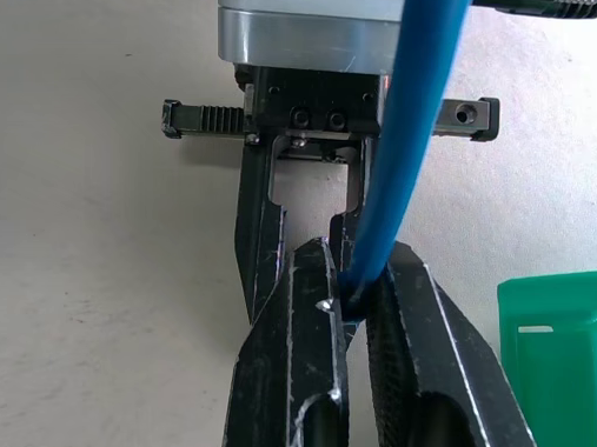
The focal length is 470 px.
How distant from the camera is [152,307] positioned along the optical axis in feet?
0.526

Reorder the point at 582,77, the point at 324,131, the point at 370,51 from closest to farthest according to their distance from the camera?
the point at 370,51 < the point at 324,131 < the point at 582,77

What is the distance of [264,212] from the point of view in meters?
0.143

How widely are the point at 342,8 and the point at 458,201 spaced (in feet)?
0.387

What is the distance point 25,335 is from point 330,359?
132 millimetres

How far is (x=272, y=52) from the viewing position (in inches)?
3.86

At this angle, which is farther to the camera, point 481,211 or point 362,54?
point 481,211

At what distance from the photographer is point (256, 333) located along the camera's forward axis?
0.069m

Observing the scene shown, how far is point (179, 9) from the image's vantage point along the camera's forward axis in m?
0.205

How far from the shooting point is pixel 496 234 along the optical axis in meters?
0.182

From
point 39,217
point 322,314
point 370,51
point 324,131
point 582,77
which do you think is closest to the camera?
point 322,314

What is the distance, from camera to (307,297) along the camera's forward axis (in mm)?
71

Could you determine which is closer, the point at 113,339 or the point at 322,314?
the point at 322,314

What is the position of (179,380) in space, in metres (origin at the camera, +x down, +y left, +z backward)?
(0.051, 0.039, -0.153)

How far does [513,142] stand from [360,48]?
0.436ft

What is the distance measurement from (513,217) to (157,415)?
0.151 meters

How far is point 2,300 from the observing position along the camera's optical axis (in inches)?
6.15

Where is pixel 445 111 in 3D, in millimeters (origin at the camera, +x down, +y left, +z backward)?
(-37, -49, -150)

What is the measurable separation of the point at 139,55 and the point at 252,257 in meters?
0.112

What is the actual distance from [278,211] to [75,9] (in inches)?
5.53

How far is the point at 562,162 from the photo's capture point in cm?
19.7

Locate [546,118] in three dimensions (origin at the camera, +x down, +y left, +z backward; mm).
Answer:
(-48, -113, -205)
